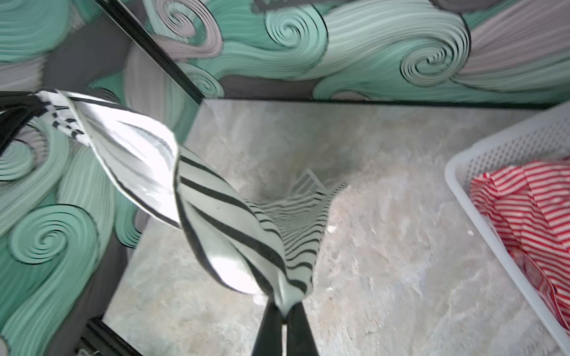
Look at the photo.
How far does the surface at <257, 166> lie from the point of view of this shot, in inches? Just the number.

23.6

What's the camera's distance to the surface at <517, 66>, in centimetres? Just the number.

41.8

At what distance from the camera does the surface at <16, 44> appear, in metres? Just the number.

0.463

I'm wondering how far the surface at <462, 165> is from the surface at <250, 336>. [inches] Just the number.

20.1

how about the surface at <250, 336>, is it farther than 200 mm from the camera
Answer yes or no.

yes

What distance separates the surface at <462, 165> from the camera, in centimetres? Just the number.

41.1

